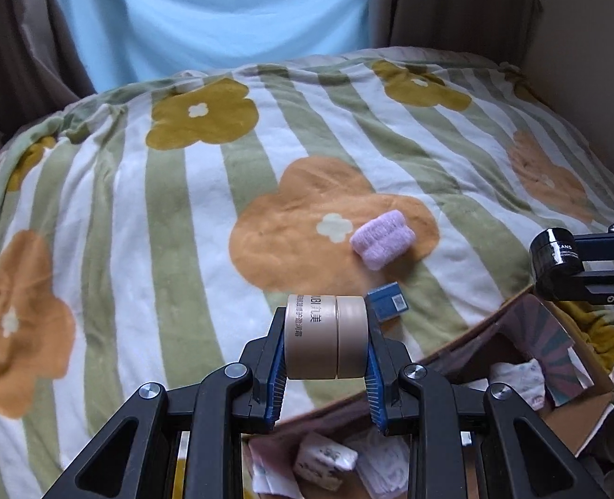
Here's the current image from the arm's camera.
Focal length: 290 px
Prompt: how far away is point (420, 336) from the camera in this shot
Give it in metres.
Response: 0.320 metres

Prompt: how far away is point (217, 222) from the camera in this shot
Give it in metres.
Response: 0.422 metres

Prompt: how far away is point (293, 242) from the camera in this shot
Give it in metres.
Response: 0.392 metres

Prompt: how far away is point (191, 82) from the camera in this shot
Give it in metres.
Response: 0.616 metres

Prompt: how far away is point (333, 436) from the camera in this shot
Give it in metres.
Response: 0.256 metres

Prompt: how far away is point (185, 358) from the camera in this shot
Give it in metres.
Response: 0.299 metres

